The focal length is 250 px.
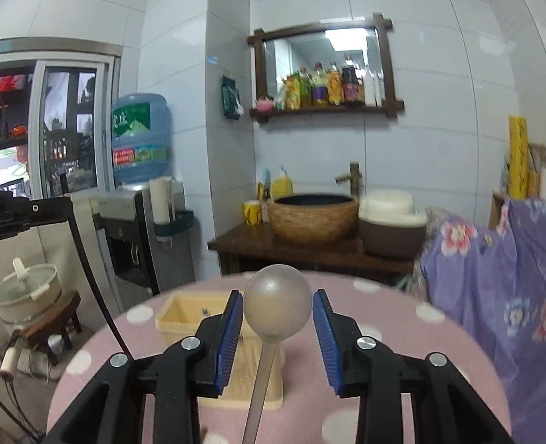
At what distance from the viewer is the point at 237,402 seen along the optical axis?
10.67 inches

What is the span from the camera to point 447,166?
0.937 m

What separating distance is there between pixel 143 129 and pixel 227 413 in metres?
0.991

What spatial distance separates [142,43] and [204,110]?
734 millimetres

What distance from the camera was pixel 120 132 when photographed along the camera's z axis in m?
0.825

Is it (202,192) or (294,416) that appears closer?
(294,416)

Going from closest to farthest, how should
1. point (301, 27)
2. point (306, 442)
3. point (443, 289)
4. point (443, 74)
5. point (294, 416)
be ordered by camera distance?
point (306, 442)
point (294, 416)
point (443, 289)
point (443, 74)
point (301, 27)

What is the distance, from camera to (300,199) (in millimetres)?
1144

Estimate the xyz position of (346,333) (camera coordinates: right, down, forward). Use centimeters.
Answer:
(2.8, 4.2, 8.4)

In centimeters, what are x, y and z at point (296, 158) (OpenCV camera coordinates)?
(12.1, -32.8, 124.2)

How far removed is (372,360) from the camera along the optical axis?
66mm

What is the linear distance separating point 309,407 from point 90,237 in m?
1.140

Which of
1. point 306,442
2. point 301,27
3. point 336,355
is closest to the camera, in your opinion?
point 336,355

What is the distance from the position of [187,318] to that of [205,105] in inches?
35.19

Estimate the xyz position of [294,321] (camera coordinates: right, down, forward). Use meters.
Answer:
(0.011, 0.049, 0.115)

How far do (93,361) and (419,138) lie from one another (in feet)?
4.574

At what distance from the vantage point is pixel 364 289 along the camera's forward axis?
1.853ft

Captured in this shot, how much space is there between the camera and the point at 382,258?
73.1 centimetres

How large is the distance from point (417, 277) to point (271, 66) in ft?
4.087

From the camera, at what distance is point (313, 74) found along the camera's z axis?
103.2 centimetres

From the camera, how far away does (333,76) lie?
0.974 m

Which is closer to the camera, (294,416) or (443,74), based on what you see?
(294,416)

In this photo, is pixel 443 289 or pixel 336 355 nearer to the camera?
pixel 336 355
